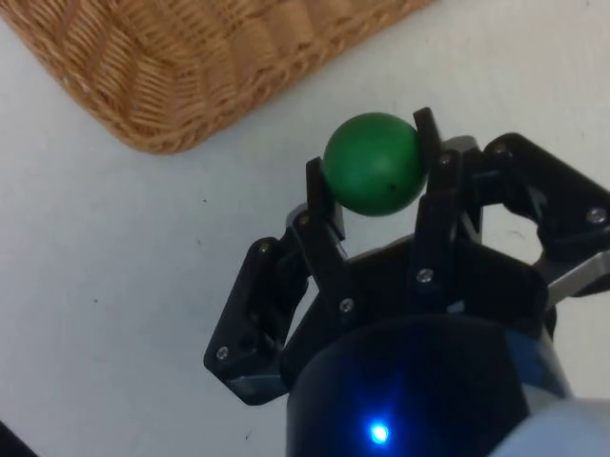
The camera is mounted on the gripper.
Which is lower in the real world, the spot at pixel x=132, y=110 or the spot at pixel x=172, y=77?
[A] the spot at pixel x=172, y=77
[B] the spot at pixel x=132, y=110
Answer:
[A]
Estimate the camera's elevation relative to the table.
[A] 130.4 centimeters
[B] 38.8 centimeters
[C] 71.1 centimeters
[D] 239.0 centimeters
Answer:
[B]
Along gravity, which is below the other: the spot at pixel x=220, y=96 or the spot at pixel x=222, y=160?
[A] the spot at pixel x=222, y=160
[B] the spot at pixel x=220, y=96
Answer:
[A]
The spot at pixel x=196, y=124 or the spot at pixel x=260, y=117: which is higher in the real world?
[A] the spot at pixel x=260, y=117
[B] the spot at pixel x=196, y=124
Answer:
[B]
